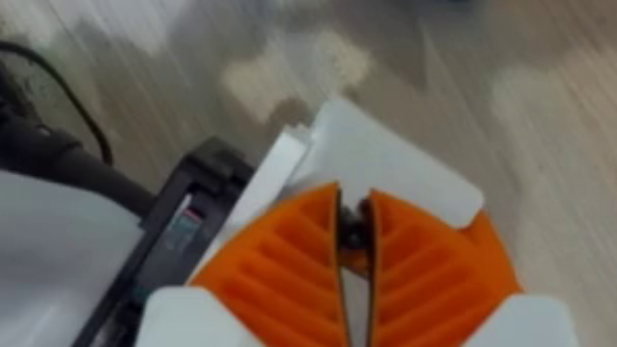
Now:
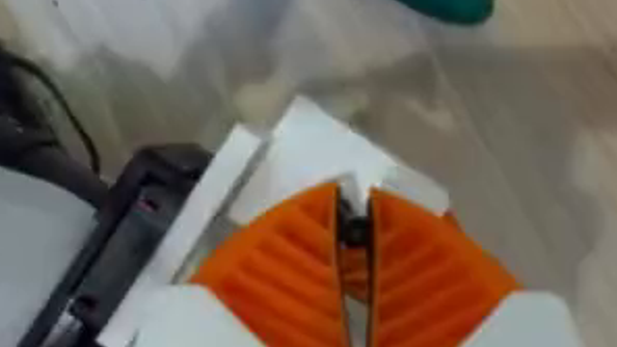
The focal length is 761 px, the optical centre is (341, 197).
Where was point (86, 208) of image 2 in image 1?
[131, 217]
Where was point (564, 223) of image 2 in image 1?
[549, 192]
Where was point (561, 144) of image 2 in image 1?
[548, 117]
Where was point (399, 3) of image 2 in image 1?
out of view
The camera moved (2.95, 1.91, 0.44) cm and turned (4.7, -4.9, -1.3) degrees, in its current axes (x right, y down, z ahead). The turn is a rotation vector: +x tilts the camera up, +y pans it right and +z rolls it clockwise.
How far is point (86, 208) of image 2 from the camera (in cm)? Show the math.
Same point in image 1: (131, 217)
Lens distortion: small
Corrected for the turn = (131, 217) rotated by (-4.7, 4.9, 1.3) degrees = (198, 275)
Disparity in x = 198 - 86 = 112 px
Pixels from centre = 198 - 341 = -143 px
Depth = (focal length * move right - pixels from centre * move ahead) / disparity = (761 * 2.95 - (-143) * 0.44) / 112 = (2244.95 - (-62.92)) / 112 = 2307.87 / 112 = 20.6 cm
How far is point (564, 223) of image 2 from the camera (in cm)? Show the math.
Same point in image 1: (549, 192)
Lens distortion: small
Corrected for the turn = (549, 192) rotated by (-4.7, 4.9, 1.3) degrees = (621, 261)
Disparity in x = 621 - 564 = 57 px
Pixels from centre = 621 - 341 = 280 px
Depth = (focal length * move right - pixels from centre * move ahead) / disparity = (761 * 2.95 - 280 * 0.44) / 57 = (2244.95 - 123.2) / 57 = 2121.75 / 57 = 37.2 cm
